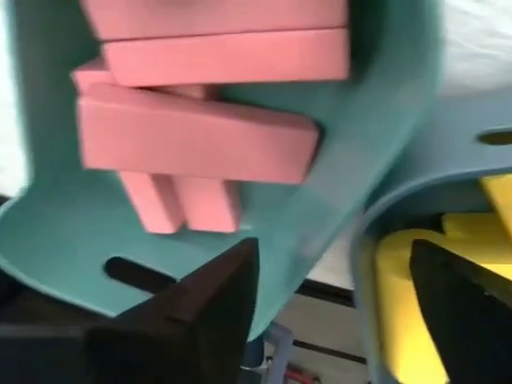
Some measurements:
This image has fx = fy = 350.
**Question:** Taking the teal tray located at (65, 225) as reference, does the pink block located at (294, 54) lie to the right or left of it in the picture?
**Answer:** right

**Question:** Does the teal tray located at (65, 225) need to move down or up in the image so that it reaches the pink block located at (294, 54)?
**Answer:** up

